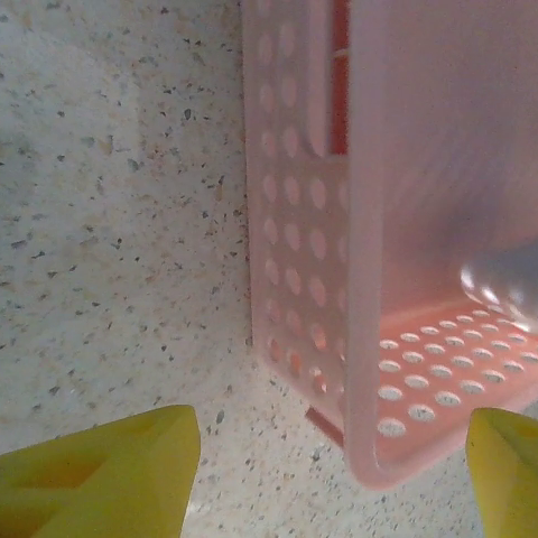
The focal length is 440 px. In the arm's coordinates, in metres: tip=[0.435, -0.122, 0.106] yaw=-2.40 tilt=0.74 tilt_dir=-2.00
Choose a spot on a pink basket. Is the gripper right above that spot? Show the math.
Pink basket: pixel (427, 133)
Spot straight below the gripper: (175, 322)
Gap right in the picture: about 0.135 m
Gap up in the picture: about 0.075 m
Picture right, in the arm's axes = (cos(yaw), sin(yaw)) = (cos(-2.40), sin(-2.40)) = (-0.737, -0.675)
Picture up, in the arm's axes = (-sin(yaw), cos(yaw)) = (0.675, -0.737)
Move = gap right * picture right + gap up * picture up = 0.135 * (-0.737, -0.675) + 0.075 * (0.675, -0.737) = (-0.049, -0.146) m
New position = tip + move = (0.435, -0.122) + (-0.049, -0.146) = (0.386, -0.268) m
Length of the move = sqrt((-0.049)^2 + (-0.146)^2) = 0.154 m
Lined up (within 0.02 m)? 0.154 >= 0.02, so no
